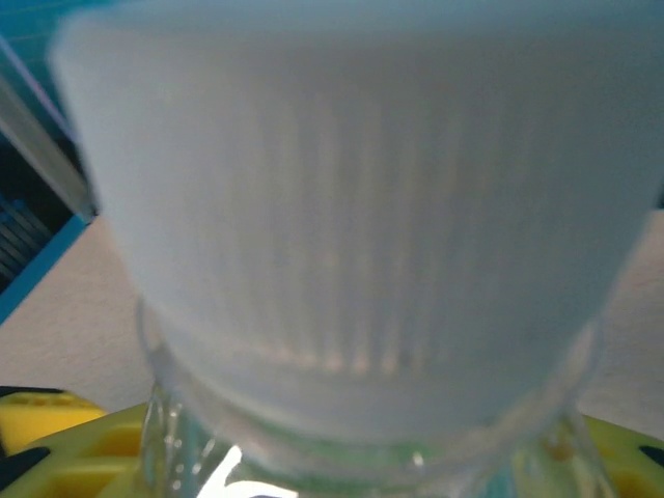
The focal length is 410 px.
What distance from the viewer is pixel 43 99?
730 millimetres

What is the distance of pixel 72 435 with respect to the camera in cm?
6.4

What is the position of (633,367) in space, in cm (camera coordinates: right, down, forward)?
(33.6, 12.9, 45.1)

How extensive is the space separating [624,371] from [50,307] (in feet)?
2.792

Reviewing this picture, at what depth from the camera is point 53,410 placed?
0.257m

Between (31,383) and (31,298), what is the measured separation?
7.75 inches

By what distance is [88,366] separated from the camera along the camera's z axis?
591 mm

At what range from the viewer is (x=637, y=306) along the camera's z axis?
50.0 cm

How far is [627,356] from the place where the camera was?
1.512ft

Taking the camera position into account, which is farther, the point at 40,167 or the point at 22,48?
the point at 40,167

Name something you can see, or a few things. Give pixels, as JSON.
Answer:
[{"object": "clear bottle", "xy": [353, 208]}]

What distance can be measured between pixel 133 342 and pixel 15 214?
416 millimetres

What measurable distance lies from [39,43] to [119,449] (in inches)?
32.22

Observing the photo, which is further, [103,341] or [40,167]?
[40,167]

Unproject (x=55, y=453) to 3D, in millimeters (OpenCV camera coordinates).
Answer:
(-41, 30, 60)

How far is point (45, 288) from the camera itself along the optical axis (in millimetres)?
729

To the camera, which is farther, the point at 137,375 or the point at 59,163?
the point at 59,163

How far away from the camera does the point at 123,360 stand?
1.931 ft
